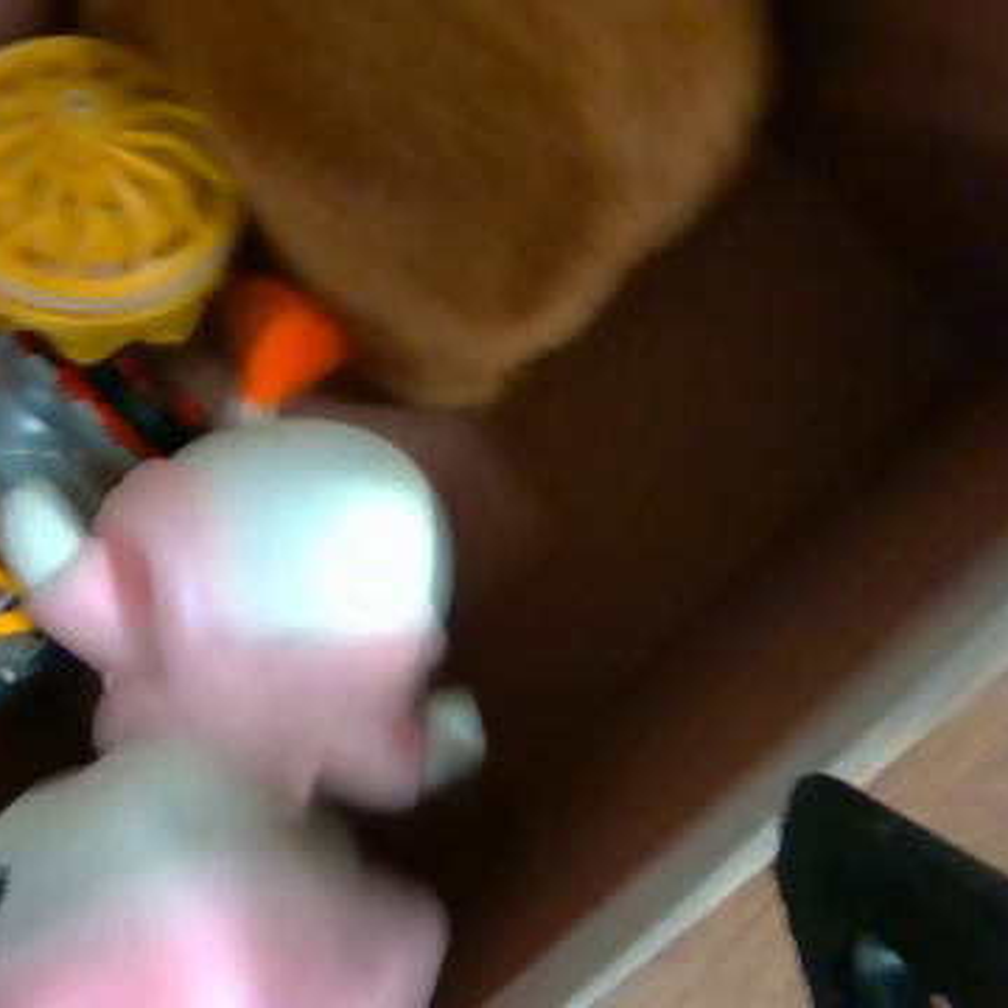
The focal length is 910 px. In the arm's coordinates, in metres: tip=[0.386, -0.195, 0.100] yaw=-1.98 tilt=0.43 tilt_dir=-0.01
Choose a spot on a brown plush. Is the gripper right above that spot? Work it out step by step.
Brown plush: pixel (483, 141)
Where the gripper would land: (475, 633)
Gap right in the picture ~ 0.005 m
Gap up in the picture ~ 0.084 m
Picture right, in the arm's axes = (cos(yaw), sin(yaw)) = (cos(-1.98), sin(-1.98)) = (-0.398, -0.917)
Picture up, in the arm's axes = (-sin(yaw), cos(yaw)) = (0.917, -0.398)
Move = gap right * picture right + gap up * picture up = 0.005 * (-0.398, -0.917) + 0.084 * (0.917, -0.398) = (0.075, -0.038) m
Target = tip + move = (0.386, -0.195) + (0.075, -0.038) = (0.461, -0.233) m
Distance to move = sqrt(0.075**2 + (-0.038)**2) = 0.084 m
Lined up (within 0.02 m)? 0.084 >= 0.02, so no
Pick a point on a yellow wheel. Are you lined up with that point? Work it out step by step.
Yellow wheel: pixel (77, 205)
Where the gripper would land: (475, 633)
Gap right in the picture ~ -0.063 m
Gap up in the picture ~ 0.080 m
Picture right, in the arm's axes = (cos(yaw), sin(yaw)) = (cos(-1.98), sin(-1.98)) = (-0.398, -0.917)
Picture up, in the arm's axes = (-sin(yaw), cos(yaw)) = (0.917, -0.398)
Move = gap right * picture right + gap up * picture up = -0.063 * (-0.398, -0.917) + 0.080 * (0.917, -0.398) = (0.098, 0.026) m
Target = tip + move = (0.386, -0.195) + (0.098, 0.026) = (0.484, -0.169) m
Distance to move = sqrt(0.098**2 + 0.026**2) = 0.101 m
Lined up (within 0.02 m)? 0.101 >= 0.02, so no
